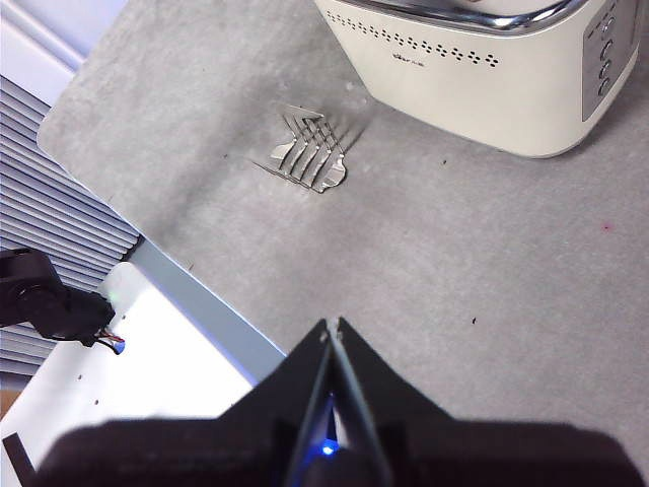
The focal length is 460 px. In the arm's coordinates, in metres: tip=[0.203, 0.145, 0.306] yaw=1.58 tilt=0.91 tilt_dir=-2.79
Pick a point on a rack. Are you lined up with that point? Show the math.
Rack: pixel (306, 150)
Going straight down, the gripper lands at: (474, 434)
Gap right in the image ≈ -0.153 m
Gap up in the image ≈ 0.314 m
Image right, in the arm's axes = (cos(yaw), sin(yaw)) = (cos(1.58), sin(1.58)) = (-0.009, 1.000)
Image up, in the arm's axes = (-sin(yaw), cos(yaw)) = (-1.000, -0.009)
Move = gap right × image right + gap up × image up = -0.153 × (-0.009, 1.000) + 0.314 × (-1.000, -0.009) = (-0.313, -0.156) m
New position = tip + move = (0.203, 0.145) + (-0.313, -0.156) = (-0.110, -0.011) m
Distance to move = √((-0.313)² + (-0.156)²) = 0.350 m
Lined up (within 0.02 m)? 0.350 ≥ 0.02, so no
